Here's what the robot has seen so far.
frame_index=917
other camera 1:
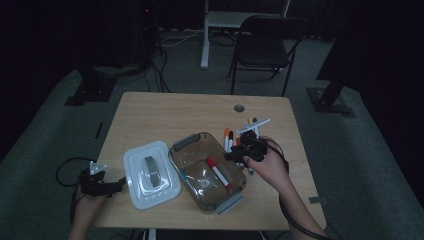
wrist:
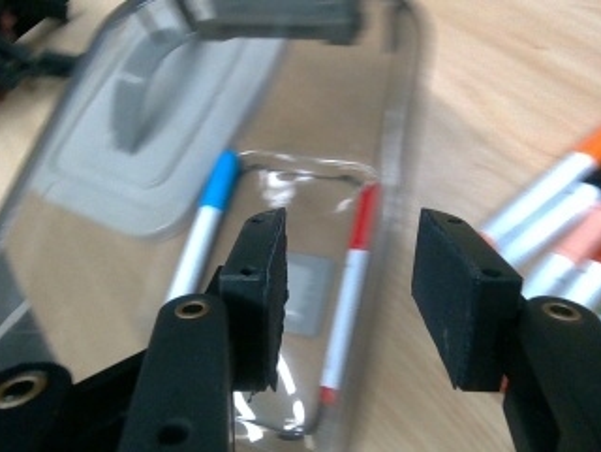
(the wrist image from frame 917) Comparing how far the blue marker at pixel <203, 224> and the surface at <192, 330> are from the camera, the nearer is the surface at <192, 330>.
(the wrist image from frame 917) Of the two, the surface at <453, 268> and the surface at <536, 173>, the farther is the surface at <536, 173>.
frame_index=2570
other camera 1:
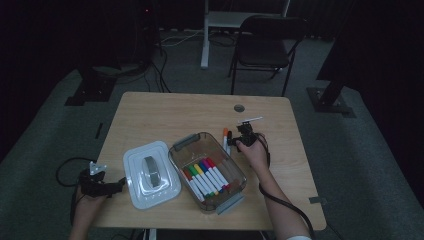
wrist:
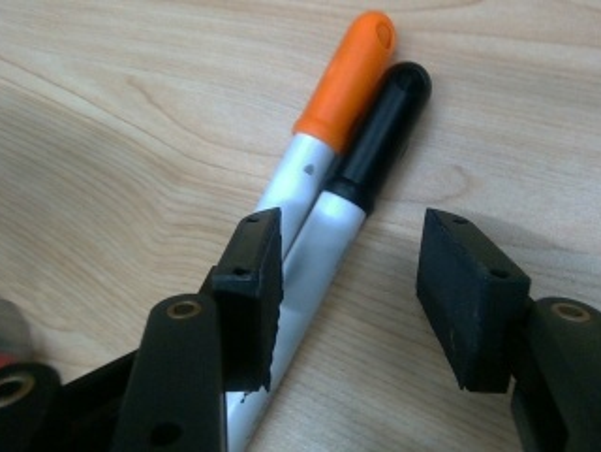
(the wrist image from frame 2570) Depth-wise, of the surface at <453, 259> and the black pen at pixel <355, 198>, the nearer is the surface at <453, 259>.
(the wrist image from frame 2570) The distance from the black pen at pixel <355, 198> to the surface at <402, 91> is 35 mm.
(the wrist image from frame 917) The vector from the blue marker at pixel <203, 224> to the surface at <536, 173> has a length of 225 mm.
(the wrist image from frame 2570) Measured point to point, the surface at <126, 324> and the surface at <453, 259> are 112 mm apart.
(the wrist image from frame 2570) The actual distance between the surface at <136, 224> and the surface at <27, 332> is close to 56 mm.
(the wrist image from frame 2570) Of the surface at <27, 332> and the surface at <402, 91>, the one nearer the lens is the surface at <402, 91>.
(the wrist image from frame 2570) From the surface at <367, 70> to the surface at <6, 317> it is 152 mm.
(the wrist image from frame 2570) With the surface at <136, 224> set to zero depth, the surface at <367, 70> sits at -28 mm.
